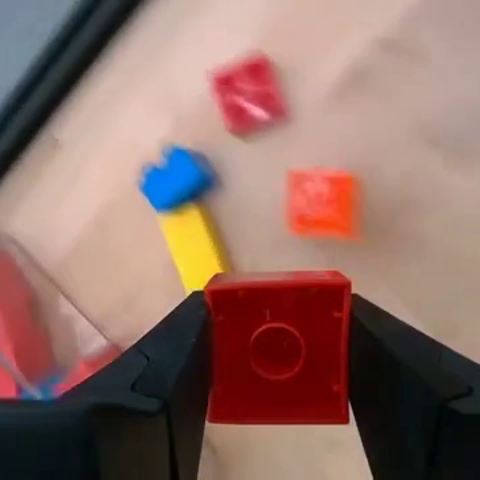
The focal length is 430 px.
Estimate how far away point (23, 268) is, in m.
0.292
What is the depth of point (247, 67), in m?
0.226
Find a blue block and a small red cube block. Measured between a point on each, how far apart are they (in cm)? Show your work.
Blue block: pixel (178, 180), depth ≈ 22.4 cm
Small red cube block: pixel (246, 86), depth ≈ 22.7 cm
Offset in the image plane ≈ 6.2 cm
Depth offset = 22.7 - 22.4 = 0.3 cm
Distance = sqrt(offset in the image plane^2 + depth offset^2) = sqrt(6.2^2 + 0.3^2) = 6.2 cm
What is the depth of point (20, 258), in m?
0.292
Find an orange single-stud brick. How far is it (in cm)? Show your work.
Position in the image: (323, 188)
Opposite edges: (287, 203), (355, 203)
Apparent size = 355 - 287 = 68 px
Real size ≈ 3.3 cm
Depth = focal length * real size / apparent size = 430 * 3.3 / 68 = 20.9 cm
